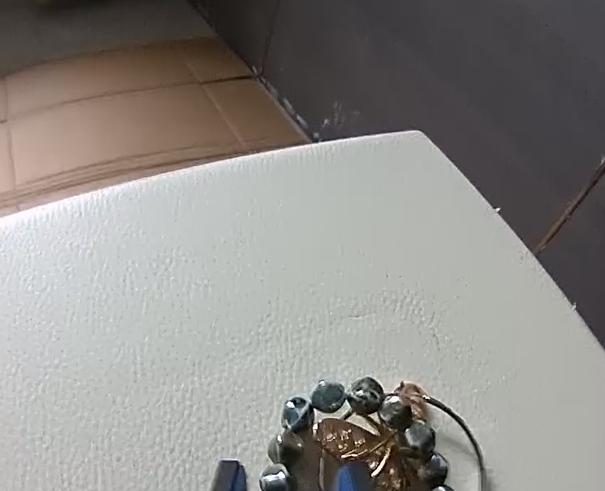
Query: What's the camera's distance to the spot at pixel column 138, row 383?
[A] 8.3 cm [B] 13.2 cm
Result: B
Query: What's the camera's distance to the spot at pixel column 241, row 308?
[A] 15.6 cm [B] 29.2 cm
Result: A
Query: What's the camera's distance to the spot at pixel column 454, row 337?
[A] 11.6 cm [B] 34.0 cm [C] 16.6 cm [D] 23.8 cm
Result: C
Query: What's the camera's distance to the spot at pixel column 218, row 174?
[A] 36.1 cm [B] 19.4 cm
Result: B
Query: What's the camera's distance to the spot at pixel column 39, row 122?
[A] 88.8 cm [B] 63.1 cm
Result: A
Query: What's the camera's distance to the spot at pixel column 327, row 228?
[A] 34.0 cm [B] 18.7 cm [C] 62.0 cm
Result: B
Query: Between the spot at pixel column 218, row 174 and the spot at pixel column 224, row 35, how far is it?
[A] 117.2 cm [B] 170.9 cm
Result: A
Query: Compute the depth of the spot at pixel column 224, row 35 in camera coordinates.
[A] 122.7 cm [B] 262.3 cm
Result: A
